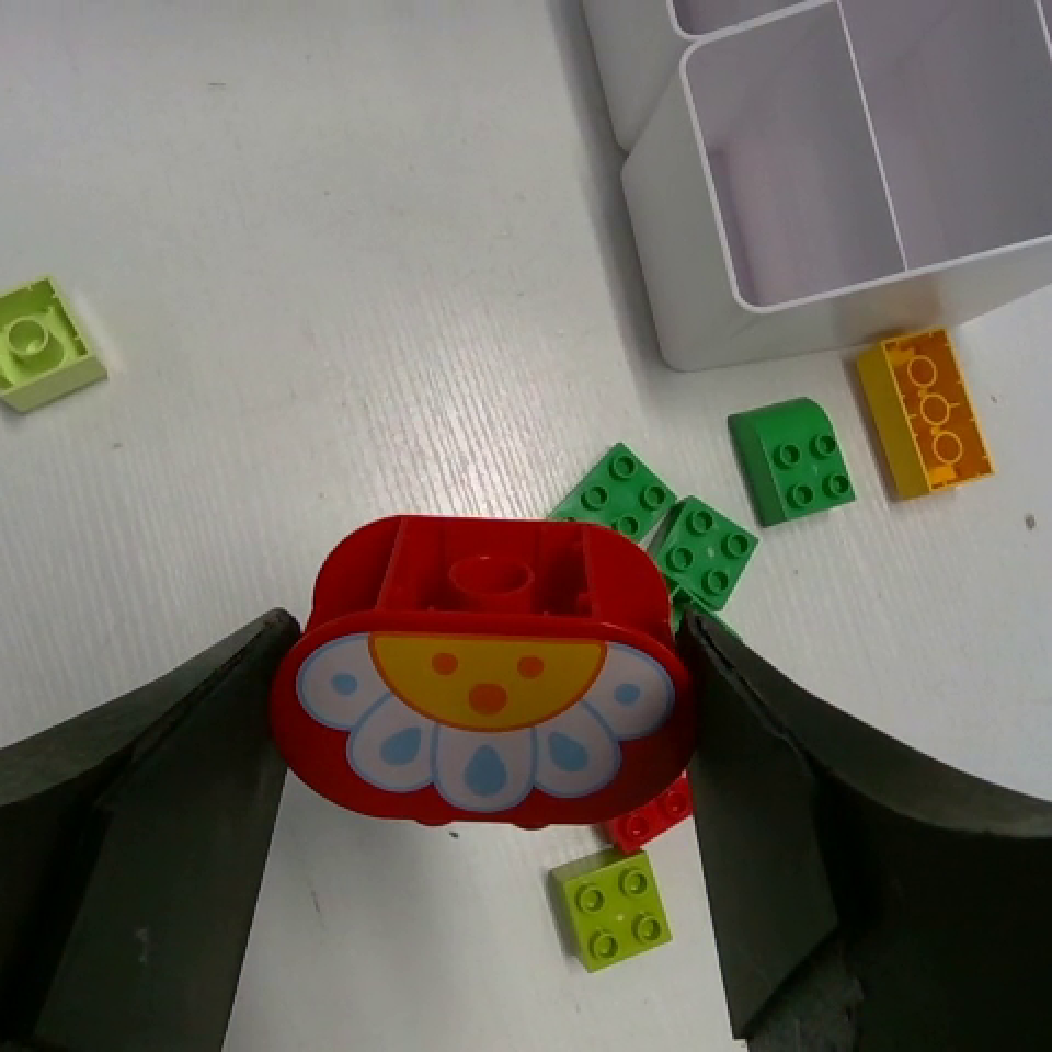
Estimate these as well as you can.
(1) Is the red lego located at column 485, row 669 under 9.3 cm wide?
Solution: Yes
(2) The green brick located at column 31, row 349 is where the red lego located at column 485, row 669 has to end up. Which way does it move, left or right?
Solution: left
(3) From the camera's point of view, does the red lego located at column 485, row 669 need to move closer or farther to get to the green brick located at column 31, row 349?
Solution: farther
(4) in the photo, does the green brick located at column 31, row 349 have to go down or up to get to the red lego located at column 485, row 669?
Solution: down
